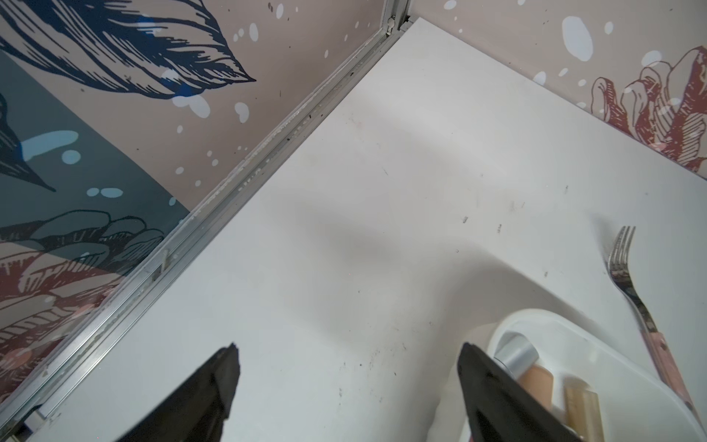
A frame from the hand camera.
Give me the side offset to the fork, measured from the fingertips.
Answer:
Right by 29.4 centimetres.
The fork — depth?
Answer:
About 27.2 centimetres.
